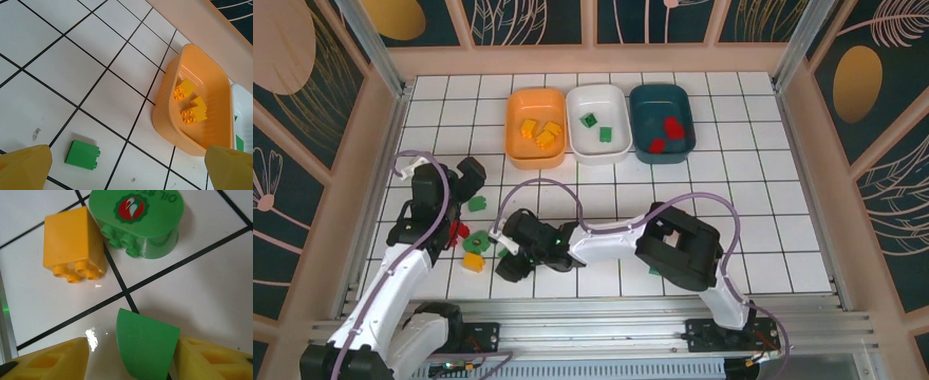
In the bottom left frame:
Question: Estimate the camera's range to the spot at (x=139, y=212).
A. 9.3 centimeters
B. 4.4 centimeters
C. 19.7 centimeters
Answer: A

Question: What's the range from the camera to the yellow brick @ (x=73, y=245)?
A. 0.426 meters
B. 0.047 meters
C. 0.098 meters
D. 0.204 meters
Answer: C

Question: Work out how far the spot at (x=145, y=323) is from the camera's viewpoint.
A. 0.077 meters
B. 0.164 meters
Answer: A

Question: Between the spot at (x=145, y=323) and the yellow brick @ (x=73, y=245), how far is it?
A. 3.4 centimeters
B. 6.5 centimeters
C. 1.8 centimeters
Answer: B

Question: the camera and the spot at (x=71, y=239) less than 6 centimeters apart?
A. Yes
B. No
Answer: B

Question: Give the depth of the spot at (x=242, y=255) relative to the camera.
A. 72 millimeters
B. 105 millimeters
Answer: B

